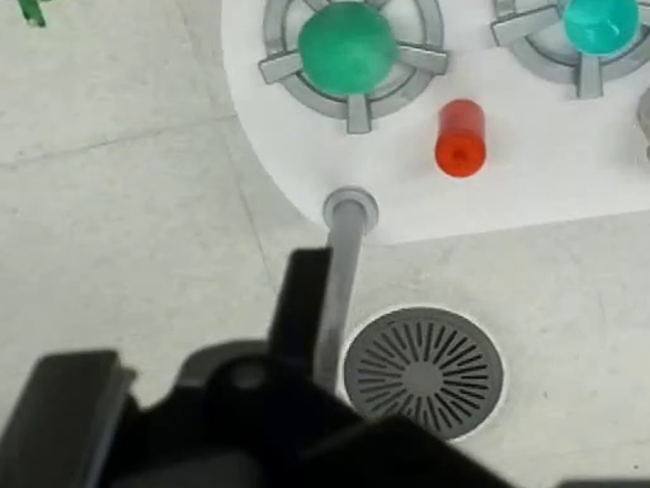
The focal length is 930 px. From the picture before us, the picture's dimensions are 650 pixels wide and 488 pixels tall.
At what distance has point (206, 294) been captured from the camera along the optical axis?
136.3cm

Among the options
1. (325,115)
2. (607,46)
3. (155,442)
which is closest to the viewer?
(155,442)

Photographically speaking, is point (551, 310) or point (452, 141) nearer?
point (452, 141)

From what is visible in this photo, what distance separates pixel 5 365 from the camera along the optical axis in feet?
4.775

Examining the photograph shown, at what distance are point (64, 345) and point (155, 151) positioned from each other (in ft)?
1.155

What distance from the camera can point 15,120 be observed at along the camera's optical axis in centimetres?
125.9

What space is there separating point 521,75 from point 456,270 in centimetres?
65.9

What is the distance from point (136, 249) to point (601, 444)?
746 millimetres

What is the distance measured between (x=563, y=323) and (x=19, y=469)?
128.1cm

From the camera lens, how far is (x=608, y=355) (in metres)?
1.334

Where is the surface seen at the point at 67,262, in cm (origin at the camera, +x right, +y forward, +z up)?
(-35.5, 135.7, -2.3)

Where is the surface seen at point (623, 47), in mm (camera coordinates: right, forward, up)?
(195, 584, 128)

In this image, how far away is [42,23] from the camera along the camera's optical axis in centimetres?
119.7

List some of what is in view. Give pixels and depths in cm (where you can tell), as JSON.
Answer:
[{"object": "green ball", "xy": [347, 47], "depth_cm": 61.2}, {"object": "grey pole", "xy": [342, 270]}]

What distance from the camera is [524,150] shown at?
69.7 centimetres

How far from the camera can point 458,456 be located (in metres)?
0.092

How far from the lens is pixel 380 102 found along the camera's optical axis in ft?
2.262

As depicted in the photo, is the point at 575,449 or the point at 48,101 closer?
the point at 48,101
